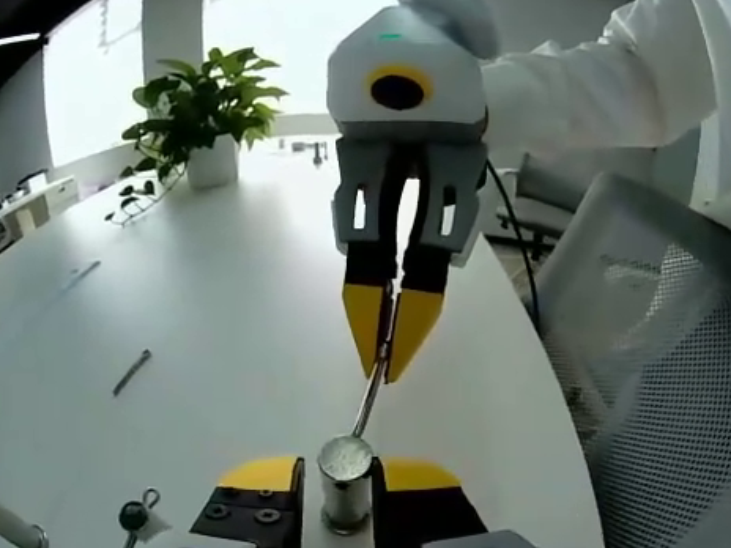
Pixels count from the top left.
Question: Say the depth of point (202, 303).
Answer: 30.2 cm.

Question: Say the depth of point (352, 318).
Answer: 16.1 cm.

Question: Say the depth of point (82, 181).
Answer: 257.3 cm.

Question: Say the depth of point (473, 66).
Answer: 12.0 cm.

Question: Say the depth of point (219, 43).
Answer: 195.6 cm.

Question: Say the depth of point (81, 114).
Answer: 223.9 cm.

